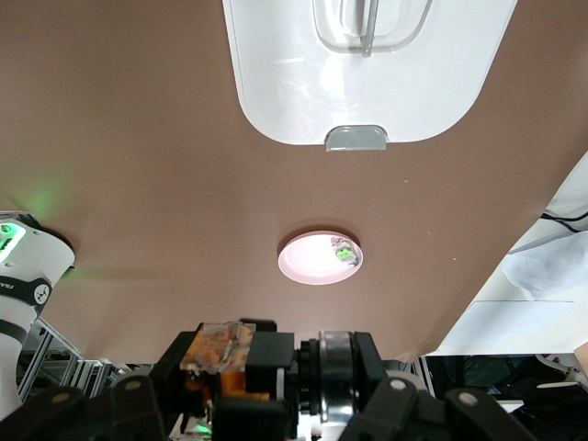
### Checking: how far is point [335, 288] from my camera right now, in inches? Use a full sentence.
Along the camera's viewing axis, point [335, 288] is 35.6 inches out.

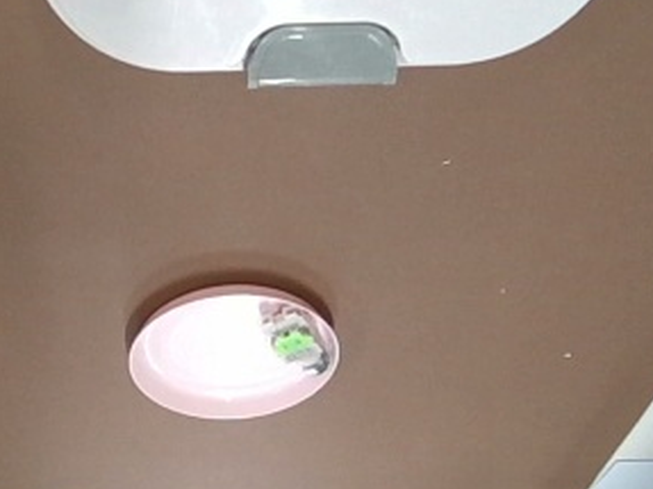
### Checking: how far is point [608, 453] from my camera right now, in inches? Use a full sentence.
Along the camera's viewing axis, point [608, 453] is 40.3 inches out.

